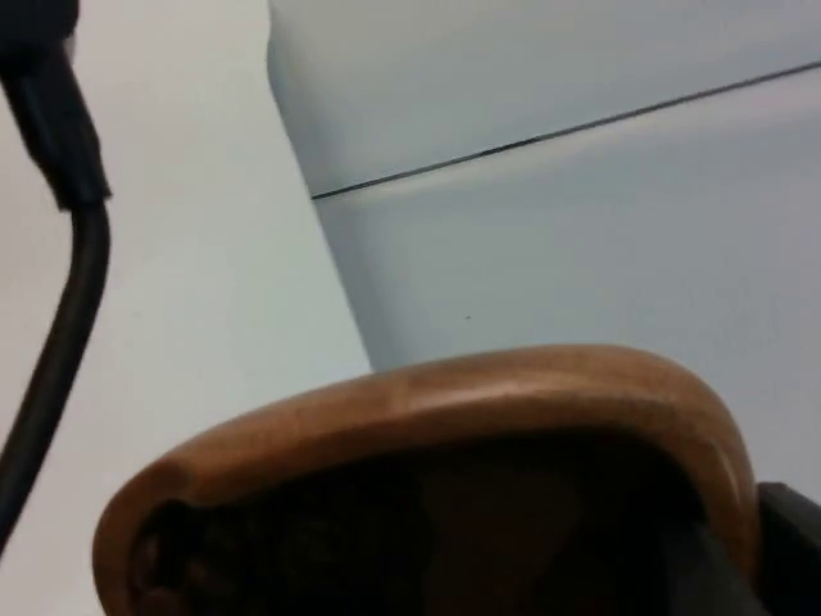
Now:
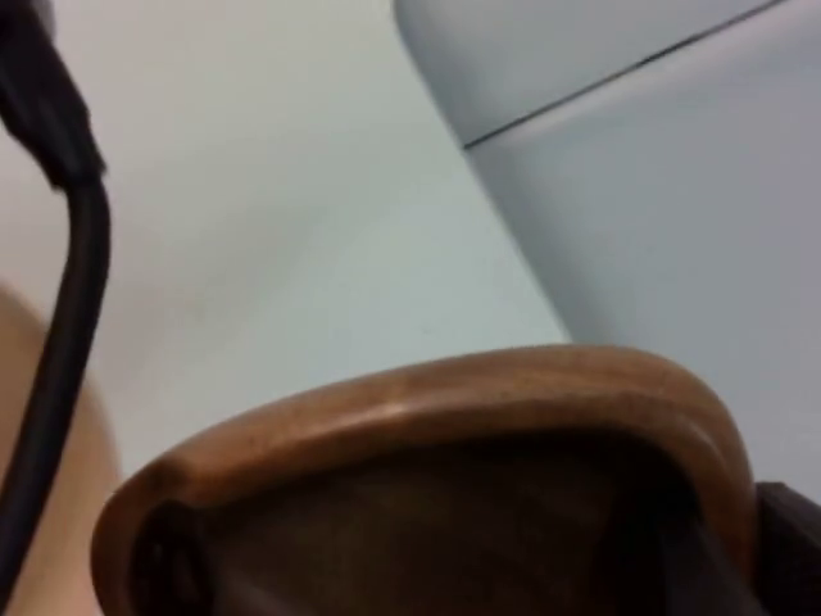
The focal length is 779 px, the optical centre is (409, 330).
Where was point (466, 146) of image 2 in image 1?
[313, 199]
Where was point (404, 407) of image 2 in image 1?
moved
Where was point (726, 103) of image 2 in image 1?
[545, 202]
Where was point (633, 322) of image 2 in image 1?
hidden
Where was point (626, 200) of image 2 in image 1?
[452, 272]
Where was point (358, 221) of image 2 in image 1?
[204, 254]
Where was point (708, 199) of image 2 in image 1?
[522, 281]
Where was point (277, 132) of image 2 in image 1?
[134, 156]
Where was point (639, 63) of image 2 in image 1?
[478, 155]
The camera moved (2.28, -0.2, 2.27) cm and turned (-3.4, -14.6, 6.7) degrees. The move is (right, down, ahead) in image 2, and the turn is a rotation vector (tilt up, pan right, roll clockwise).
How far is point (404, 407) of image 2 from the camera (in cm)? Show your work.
Match in image 1: it moved, so can't triangulate
Estimated depth ~ 8.9 cm
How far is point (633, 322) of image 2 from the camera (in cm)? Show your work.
Match in image 1: hidden, so can't triangulate
Estimated depth ~ 55.4 cm
